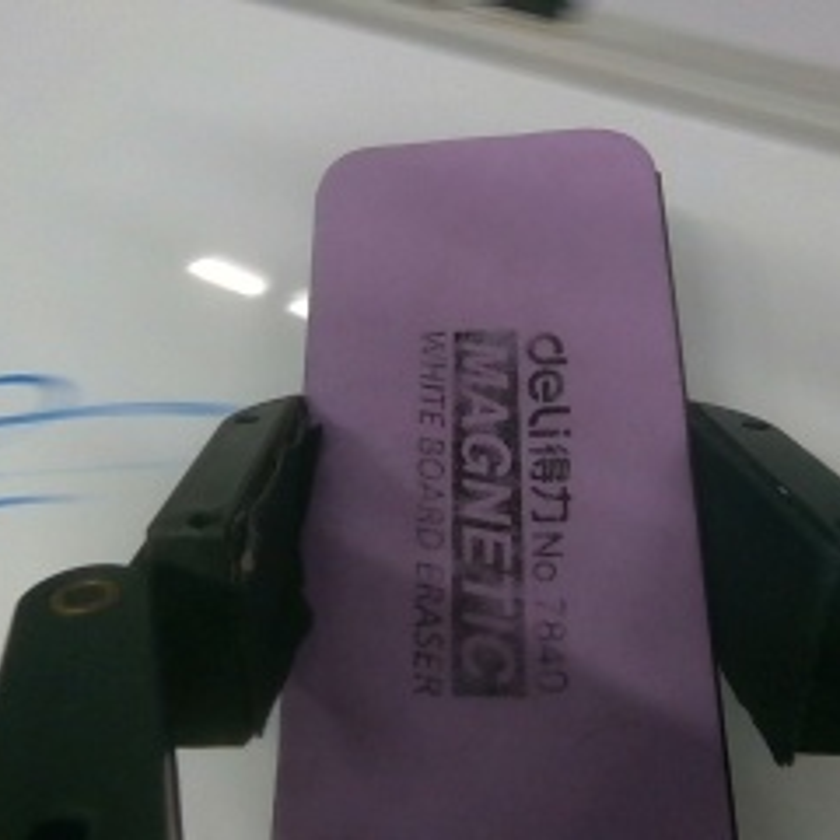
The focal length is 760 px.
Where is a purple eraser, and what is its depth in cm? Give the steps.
Pixel: (502, 705)
Opposite edges: (316, 486), (691, 486)
Span in the image = 691 - 316 = 375 px
Actual span: about 4.1 cm
Depth = focal length * actual span / span in the image = 760 * 4.1 / 375 = 8.3 cm
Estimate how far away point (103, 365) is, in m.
0.14
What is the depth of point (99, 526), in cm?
13.0
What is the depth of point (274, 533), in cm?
7.6
